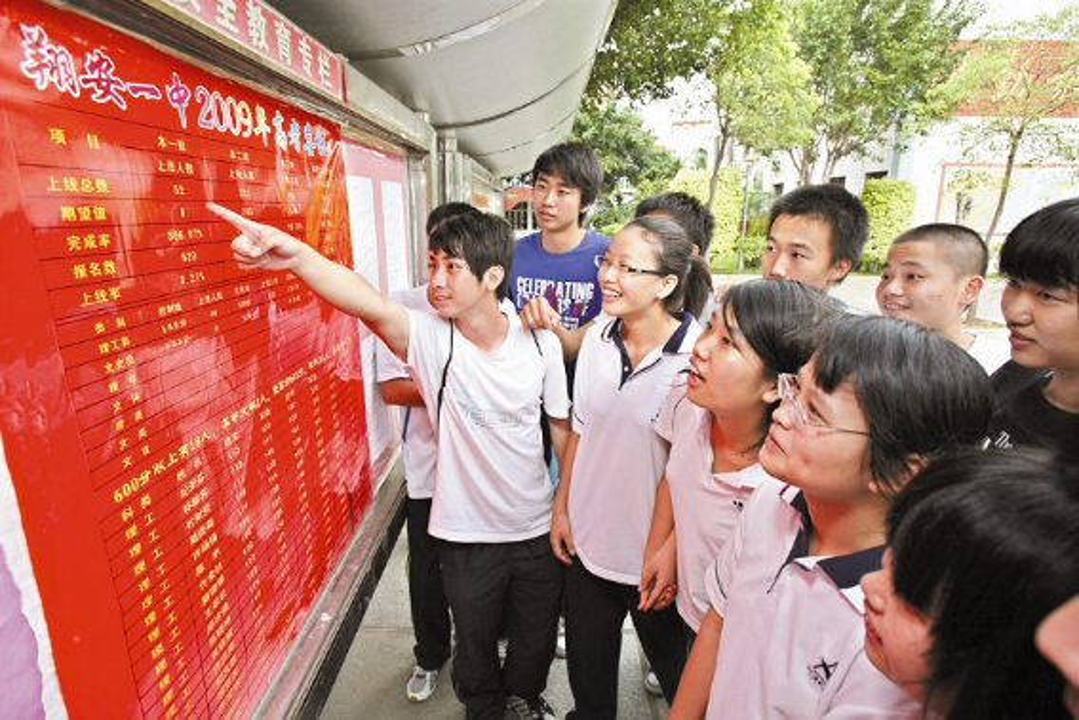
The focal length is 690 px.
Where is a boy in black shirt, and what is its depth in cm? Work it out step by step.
Position in the image: (1041, 332)
Edge pixels: (1034, 444), (1047, 206)
Apparent size = sqrt((1047 - 1034)**2 + (444 - 206)**2) = 238 px
Actual size ~ 45.9 cm
Depth = focal length * actual size / apparent size = 690 * 45.9 / 238 = 133.1 cm
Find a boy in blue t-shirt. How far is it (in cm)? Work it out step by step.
Position in the image: (560, 248)
Edge pixels: (568, 143), (569, 385)
Apparent size = sqrt((569 - 568)**2 + (385 - 143)**2) = 242 px
Actual size ~ 74.3 cm
Depth = focal length * actual size / apparent size = 690 * 74.3 / 242 = 211.8 cm
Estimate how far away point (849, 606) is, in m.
0.952
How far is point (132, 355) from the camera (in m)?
0.882
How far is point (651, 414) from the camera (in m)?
1.523
